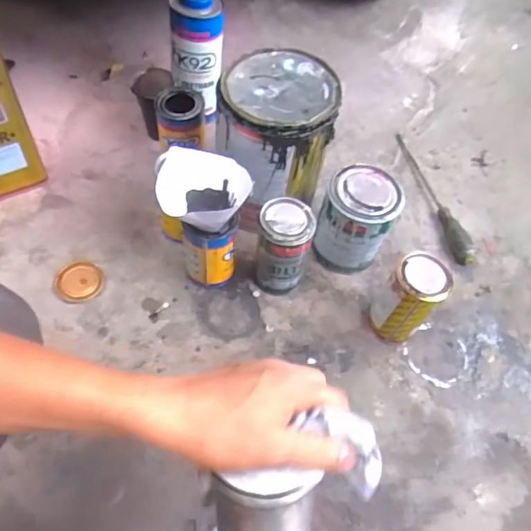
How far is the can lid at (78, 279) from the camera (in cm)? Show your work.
Edge pixels: (53, 282), (104, 282)
Actual span across the line of sight ≈ 7.3 cm
Span in pixels = 104 − 53 = 51 px
Focal length ≈ 500 px
Depth = focal length × actual span / span in pixels = 500 × 7.3 / 51 = 71.6 cm
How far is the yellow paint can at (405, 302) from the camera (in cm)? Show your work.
Edge pixels: (440, 260), (373, 330)
Actual span across the line of sight ≈ 12.9 cm
Span in pixels = √((440 − 373)² + (330 − 260)²) = 97 px
Depth = focal length × actual span / span in pixels = 500 × 12.9 / 97 = 66.5 cm
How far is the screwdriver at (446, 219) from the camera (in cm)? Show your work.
Edge pixels: (399, 134), (465, 265)
Actual span across the line of sight ≈ 25.0 cm
Span in pixels = √((465 − 399)² + (265 − 134)²) = 147 px
Depth = focal length × actual span / span in pixels = 500 × 25.0 / 147 = 85.0 cm
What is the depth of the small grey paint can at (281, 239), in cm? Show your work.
Edge pixels: (288, 196), (279, 293)
Actual span across the line of sight ≈ 13.5 cm
Span in pixels = √((288 − 279)² + (293 − 196)²) = 97 px
Depth = focal length × actual span / span in pixels = 500 × 13.5 / 97 = 69.6 cm
